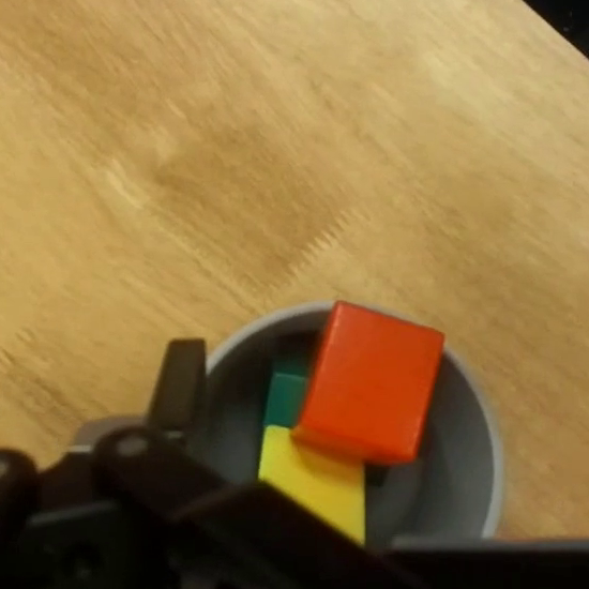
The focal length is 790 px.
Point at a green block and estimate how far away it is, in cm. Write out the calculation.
Pixel: (286, 398)
Endpoints: (279, 427), (293, 355)
Size in the image = sqrt((293 - 279)**2 + (427 - 355)**2) = 73 px
Real size ~ 2.1 cm
Distance from the camera = focal length * real size / size in the image = 790 * 2.1 / 73 = 22.7 cm
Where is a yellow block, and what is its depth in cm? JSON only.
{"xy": [316, 478], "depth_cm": 20.2}
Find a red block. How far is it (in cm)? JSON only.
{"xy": [375, 384], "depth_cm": 19.8}
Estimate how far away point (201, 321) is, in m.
0.259
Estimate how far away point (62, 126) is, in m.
0.265
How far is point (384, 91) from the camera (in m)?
0.271
